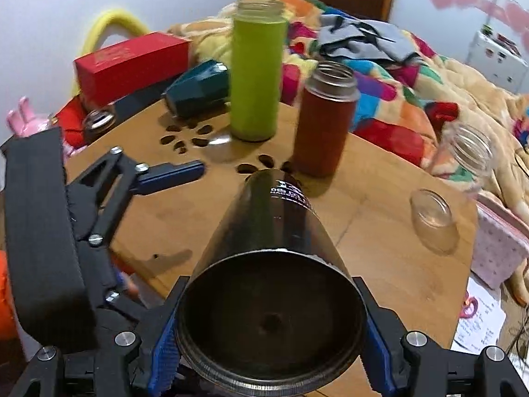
1. If a depth map placed the tall black cup at the distance where the red-brown flask really is, would the mapped distance for the tall black cup be too low or too high?
Too high
2. Trimming the picture strip by strip from its top, does the green bottle @ x=256, y=71 survive longer than the tall black cup?
No
